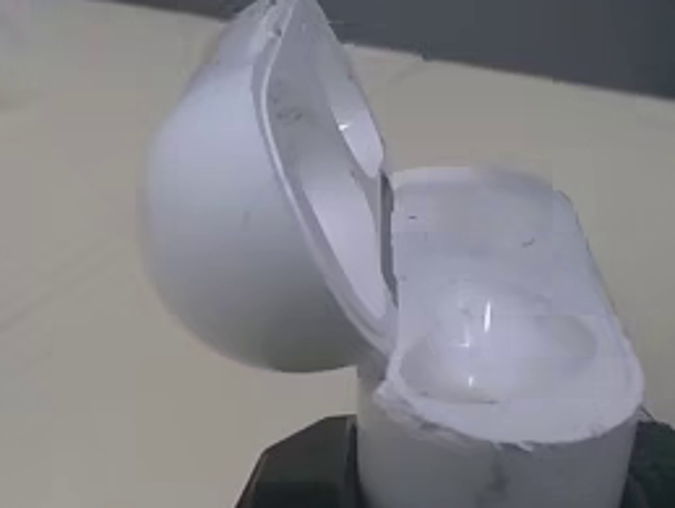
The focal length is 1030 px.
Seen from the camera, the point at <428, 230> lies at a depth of 8.5 centimeters.
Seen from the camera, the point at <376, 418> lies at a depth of 7.2 centimeters.
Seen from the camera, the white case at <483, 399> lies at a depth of 6.9 centimeters.
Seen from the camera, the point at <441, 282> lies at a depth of 7.8 centimeters.
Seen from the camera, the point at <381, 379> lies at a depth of 7.3 centimeters.
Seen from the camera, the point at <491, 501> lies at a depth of 6.7 centimeters.
